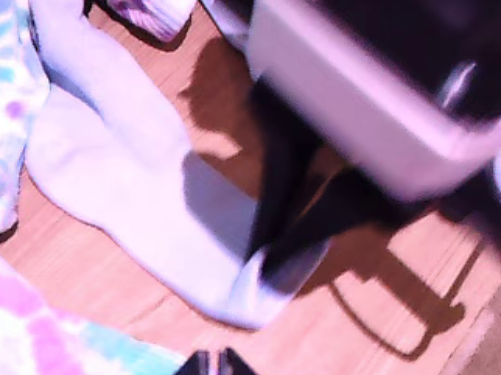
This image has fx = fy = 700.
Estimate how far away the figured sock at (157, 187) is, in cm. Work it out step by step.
True size ~ 18.1 cm
Edges: (37, 40), (267, 322)
Size in pixels = sqrt((267 - 37)**2 + (322 - 40)**2) = 364 px
Depth = focal length * true size / size in pixels = 700 * 18.1 / 364 = 34.8 cm
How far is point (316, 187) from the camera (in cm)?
29.5
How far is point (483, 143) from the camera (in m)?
0.17
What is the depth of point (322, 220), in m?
0.27
